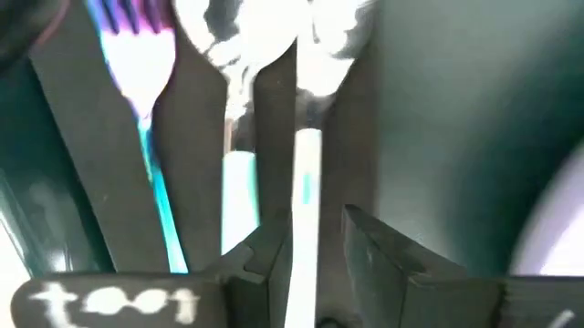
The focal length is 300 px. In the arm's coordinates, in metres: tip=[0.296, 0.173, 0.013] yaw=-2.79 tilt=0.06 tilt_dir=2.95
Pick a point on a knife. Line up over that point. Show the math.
Knife: pixel (306, 173)
Spot straight below the gripper: (318, 204)
Error right in the picture ~ -0.005 m
Error up in the picture ~ 0.015 m
Picture right, in the arm's axes = (cos(yaw), sin(yaw)) = (cos(-2.79), sin(-2.79)) = (-0.939, -0.344)
Picture up, in the arm's axes = (-sin(yaw), cos(yaw)) = (0.344, -0.939)
Move = error right * picture right + error up * picture up = -0.005 * (-0.939, -0.344) + 0.015 * (0.344, -0.939) = (0.010, -0.012) m
Goal = tip + move = (0.296, 0.173) + (0.010, -0.012) = (0.306, 0.161) m
Distance to move = sqrt(0.010**2 + (-0.012)**2) = 0.016 m
Lined up before moving (within 0.02 m)? 0.016 < 0.02, so yes
